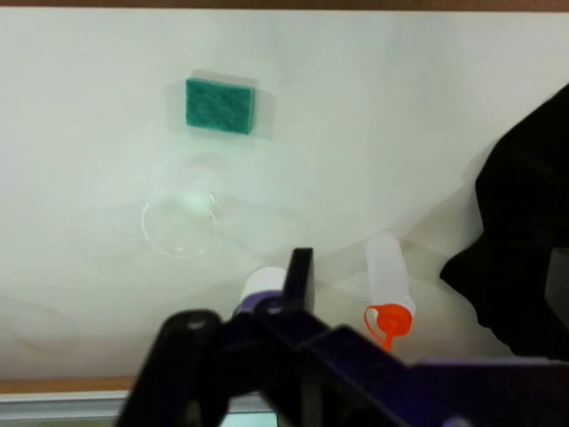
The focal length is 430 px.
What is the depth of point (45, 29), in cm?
53.2
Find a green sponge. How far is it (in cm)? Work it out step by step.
Location: (220, 107)
Edges: (185, 100), (254, 111)
Apparent span = √((254 - 185)² + (111 - 100)²) = 70 px
True span ≈ 8.8 cm
Distance = focal length · true span / apparent span = 430 · 8.8 / 70 = 54.1 cm
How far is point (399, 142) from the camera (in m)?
0.60
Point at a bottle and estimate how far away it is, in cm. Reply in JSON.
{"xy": [386, 269], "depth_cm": 56.7}
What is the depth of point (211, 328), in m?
0.11
